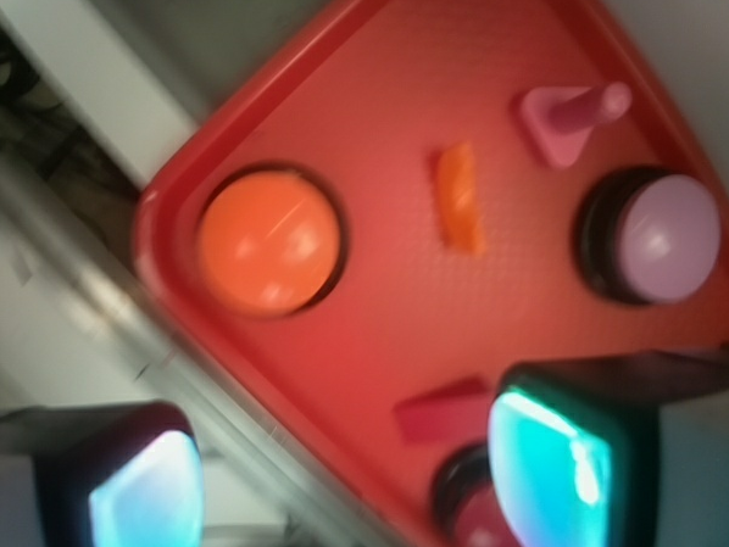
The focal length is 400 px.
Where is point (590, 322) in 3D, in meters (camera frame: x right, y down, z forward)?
(0.146, 0.031, 0.258)

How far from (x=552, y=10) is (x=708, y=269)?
179 millimetres

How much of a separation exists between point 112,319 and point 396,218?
6.94 inches

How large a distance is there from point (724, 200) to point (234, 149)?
0.316 meters

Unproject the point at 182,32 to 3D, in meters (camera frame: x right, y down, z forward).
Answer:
(-0.102, -0.136, 0.215)

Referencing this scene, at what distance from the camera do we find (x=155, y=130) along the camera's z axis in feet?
0.718

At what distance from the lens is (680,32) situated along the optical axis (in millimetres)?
241

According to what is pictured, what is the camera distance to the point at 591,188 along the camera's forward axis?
24.7cm

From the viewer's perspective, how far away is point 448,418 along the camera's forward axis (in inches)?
9.84

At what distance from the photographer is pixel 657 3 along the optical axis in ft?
0.779

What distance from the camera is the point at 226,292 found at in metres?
0.209

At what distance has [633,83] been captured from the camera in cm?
23.5

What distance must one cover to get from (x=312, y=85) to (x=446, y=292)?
14.4 cm

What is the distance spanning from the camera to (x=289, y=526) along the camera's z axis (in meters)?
0.254

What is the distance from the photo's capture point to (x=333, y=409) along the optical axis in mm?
249

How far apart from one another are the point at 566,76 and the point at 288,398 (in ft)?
0.846

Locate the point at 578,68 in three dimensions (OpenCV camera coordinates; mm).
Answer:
(129, -124, 238)

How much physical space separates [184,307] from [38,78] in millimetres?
157
